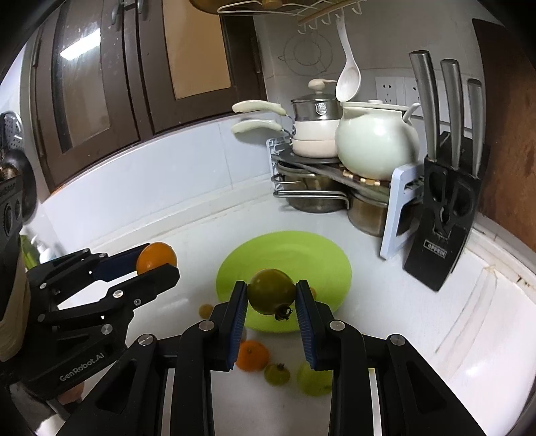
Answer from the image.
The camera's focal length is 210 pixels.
<question>In a depth image where larger numbers mean farther from the camera, which would have the smaller value, the dull green fruit @ (x=270, y=291) or the small green tomato @ (x=276, y=373)?</question>
<answer>the dull green fruit</answer>
<question>Suppose a sound pulse were emitted from the camera. Which would it hit sooner, the small green tomato @ (x=276, y=373) or the dull green fruit @ (x=270, y=291)?</question>
<answer>the dull green fruit</answer>
<question>Suppose the picture is drawn on a screen starting at its top row. Which shows up first, the dull green fruit @ (x=270, y=291) or the small green tomato @ (x=276, y=373)?</question>
<answer>the dull green fruit</answer>
